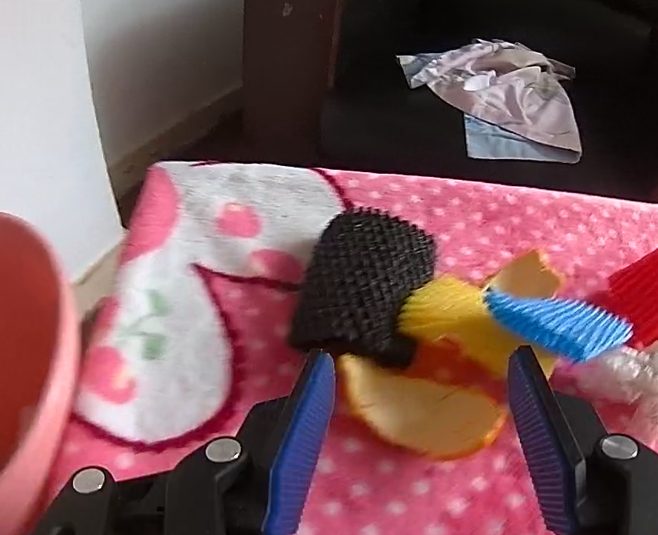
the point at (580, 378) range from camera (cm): 22.3
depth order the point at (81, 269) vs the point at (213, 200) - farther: point at (81, 269)
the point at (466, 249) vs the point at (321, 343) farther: point at (466, 249)
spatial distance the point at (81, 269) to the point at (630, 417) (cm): 86.6
